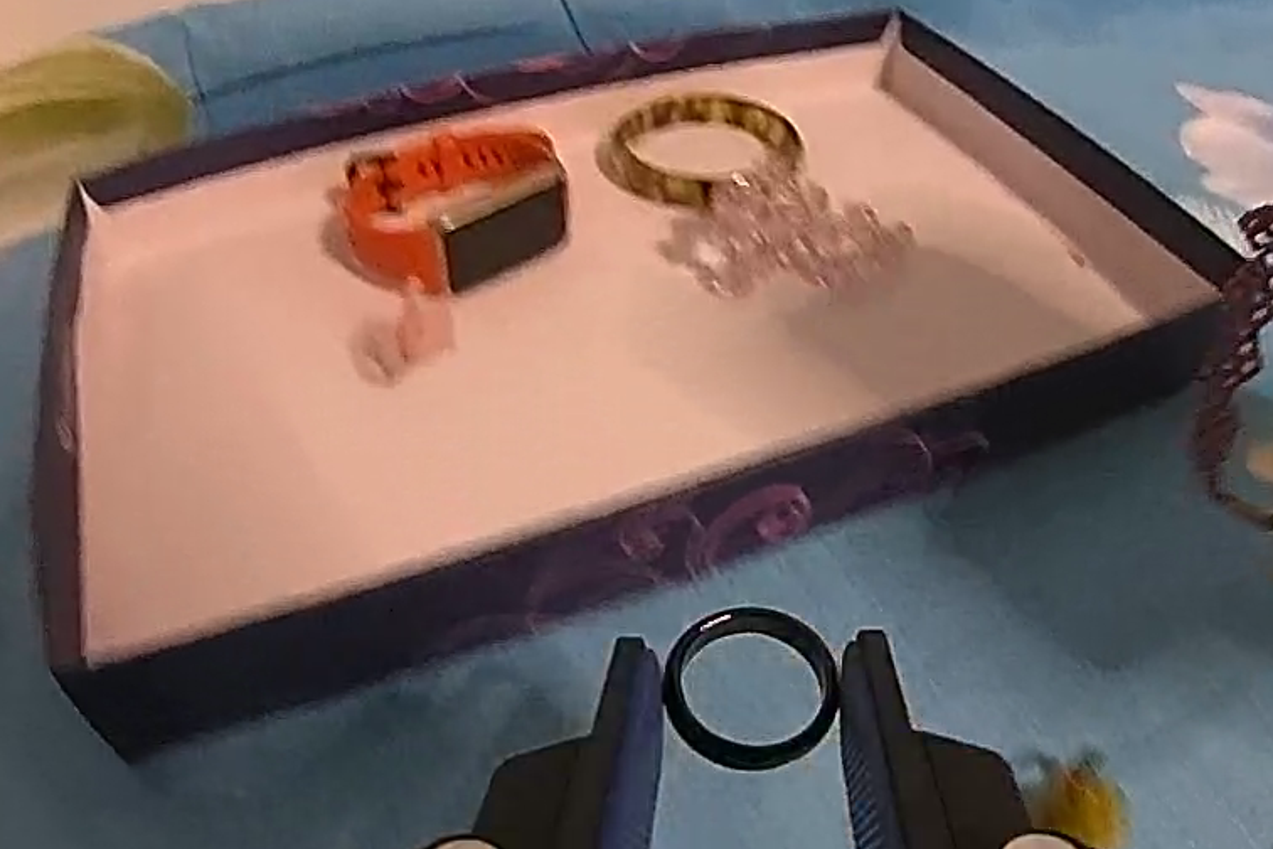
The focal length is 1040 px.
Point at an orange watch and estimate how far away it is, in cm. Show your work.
Position in the image: (504, 218)
Edges: (349, 240), (565, 180)
Span in pixels = √((565 − 349)² + (240 − 180)²) = 224 px
Real span ≈ 6.2 cm
Distance = focal length × real span / span in pixels = 1040 × 6.2 / 224 = 28.8 cm
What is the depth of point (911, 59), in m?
0.371
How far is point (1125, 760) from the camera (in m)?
0.185
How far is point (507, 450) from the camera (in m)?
0.235
